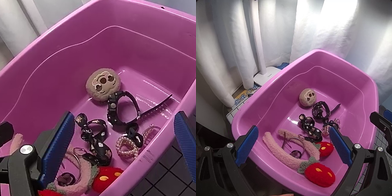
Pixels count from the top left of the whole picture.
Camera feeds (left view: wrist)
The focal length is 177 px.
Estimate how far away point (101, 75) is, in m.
0.368
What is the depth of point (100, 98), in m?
0.360
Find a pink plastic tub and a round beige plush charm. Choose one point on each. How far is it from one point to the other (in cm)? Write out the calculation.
Pink plastic tub: pixel (55, 56), depth ≈ 29.7 cm
Round beige plush charm: pixel (103, 85), depth ≈ 36.1 cm
Difference across the image ≈ 9.7 cm
Depth difference = 36.1 − 29.7 = 6.4 cm
Straight-line distance = √(difference across the image² + depth difference²) = √(9.7² + 6.4²) = 11.6 cm
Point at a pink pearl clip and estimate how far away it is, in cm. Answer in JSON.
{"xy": [128, 146], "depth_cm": 29.2}
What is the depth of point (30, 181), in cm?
5.5
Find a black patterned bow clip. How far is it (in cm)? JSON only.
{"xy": [93, 137], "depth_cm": 30.6}
